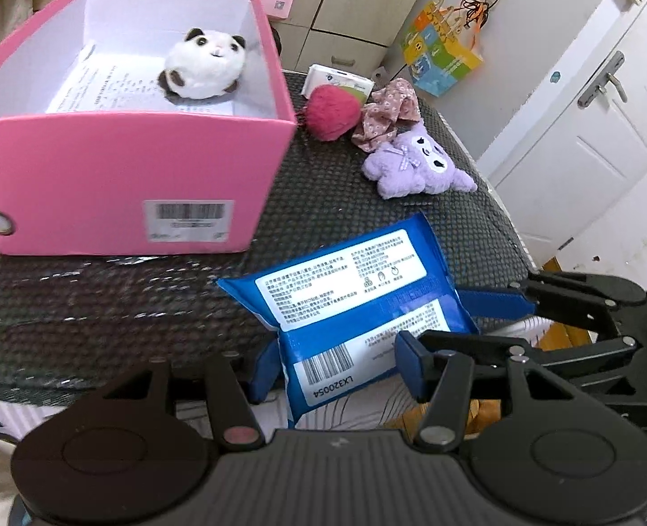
What's the camera depth reading for the blue wipes pack at (349, 306) (centimeters)? Answer: approx. 16.8 cm
Distance from camera: which is greater, the spot at pixel (204, 183) or the spot at pixel (407, 255)? Answer: the spot at pixel (407, 255)
Of the two, the spot at pixel (195, 153) and the panda plush at (205, 64), which one is farther back? Answer: the panda plush at (205, 64)
So how far is the spot at pixel (387, 402) from the panda plush at (205, 64) (centimeters)? Answer: approx. 30.2 cm
Quick one: the tabletop at (333, 199) or the spot at pixel (558, 229), which is farther out from the camera? Answer: the spot at pixel (558, 229)
The spot at pixel (387, 402) — depth (centimeters)? Answer: approx. 20.0 cm
